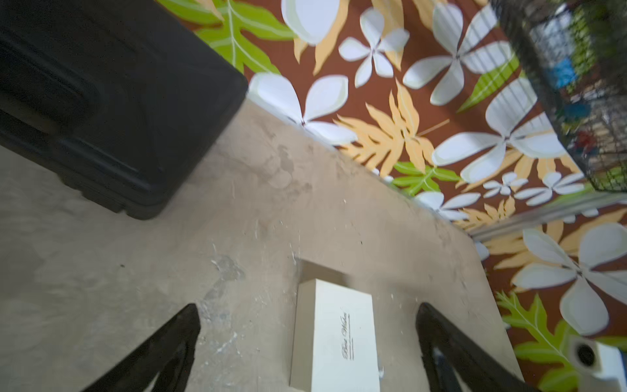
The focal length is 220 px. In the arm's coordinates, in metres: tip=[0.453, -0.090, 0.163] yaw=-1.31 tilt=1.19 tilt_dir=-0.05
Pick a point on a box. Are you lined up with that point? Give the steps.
Box: at (343, 339)
Going straight down, the gripper lands at: (210, 338)
Offset right in the picture ≈ 0.126 m
Offset up in the picture ≈ 0.002 m
Picture right, in the arm's axes = (cos(yaw), sin(yaw)) = (cos(-1.31), sin(-1.31)) = (0.258, -0.966)
Picture up, in the arm's axes = (-sin(yaw), cos(yaw)) = (0.966, 0.258)
Move = offset right × picture right + offset up × picture up = 0.126 × (0.258, -0.966) + 0.002 × (0.966, 0.258) = (0.034, -0.121) m
New position = tip + move = (0.453, -0.090) + (0.034, -0.121) = (0.487, -0.211) m
Distance to move = √(0.034² + (-0.121)²) = 0.126 m
Lined up (within 0.02 m)? 0.126 ≥ 0.02, so no
